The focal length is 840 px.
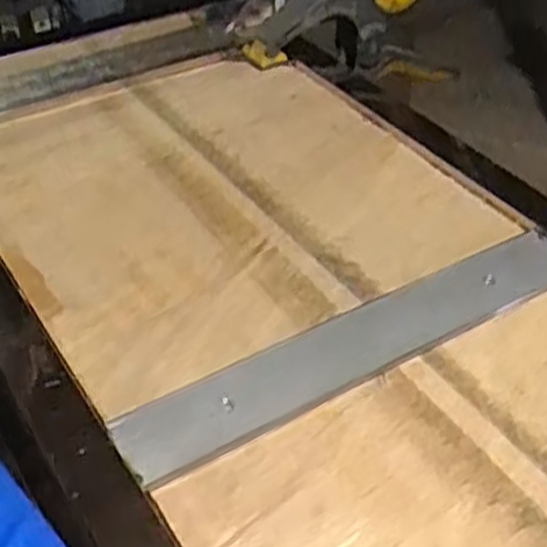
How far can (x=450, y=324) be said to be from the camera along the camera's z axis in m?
0.404

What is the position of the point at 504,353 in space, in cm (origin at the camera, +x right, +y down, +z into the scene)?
(10.9, 3.8, 39.1)

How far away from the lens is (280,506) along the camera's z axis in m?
0.332

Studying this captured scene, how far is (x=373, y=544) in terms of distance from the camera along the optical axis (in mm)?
318

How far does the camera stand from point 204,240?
0.466 m

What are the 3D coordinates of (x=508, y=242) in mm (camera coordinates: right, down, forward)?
(128, -17, 454)

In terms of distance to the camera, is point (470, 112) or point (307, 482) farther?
point (470, 112)

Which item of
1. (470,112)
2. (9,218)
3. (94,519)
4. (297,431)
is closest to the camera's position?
(94,519)

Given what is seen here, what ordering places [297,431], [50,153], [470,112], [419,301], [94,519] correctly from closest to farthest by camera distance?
[94,519] → [297,431] → [419,301] → [50,153] → [470,112]

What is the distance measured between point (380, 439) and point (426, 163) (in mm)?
226

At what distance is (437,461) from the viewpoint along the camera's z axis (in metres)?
0.344

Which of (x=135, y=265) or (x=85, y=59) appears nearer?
(x=135, y=265)

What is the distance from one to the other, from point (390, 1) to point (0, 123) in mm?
323

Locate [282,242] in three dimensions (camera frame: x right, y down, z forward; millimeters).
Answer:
(5, -18, 469)

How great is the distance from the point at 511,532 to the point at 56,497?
0.177 meters

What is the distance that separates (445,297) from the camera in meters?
0.420

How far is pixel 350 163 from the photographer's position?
52.9 cm

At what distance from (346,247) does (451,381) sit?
4.34 inches

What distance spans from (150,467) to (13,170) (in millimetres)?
261

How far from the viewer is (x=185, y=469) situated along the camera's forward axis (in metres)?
0.345

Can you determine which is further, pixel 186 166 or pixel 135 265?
pixel 186 166

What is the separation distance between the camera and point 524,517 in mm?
323

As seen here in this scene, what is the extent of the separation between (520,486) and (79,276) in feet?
0.784
